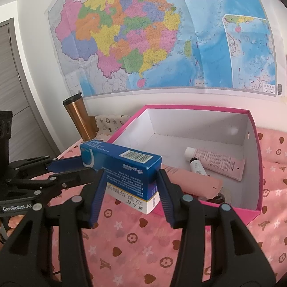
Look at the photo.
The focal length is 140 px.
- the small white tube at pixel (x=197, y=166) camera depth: 253mm
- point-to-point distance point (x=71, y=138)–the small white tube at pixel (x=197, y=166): 1069mm
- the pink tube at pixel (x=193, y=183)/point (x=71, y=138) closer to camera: the pink tube at pixel (x=193, y=183)
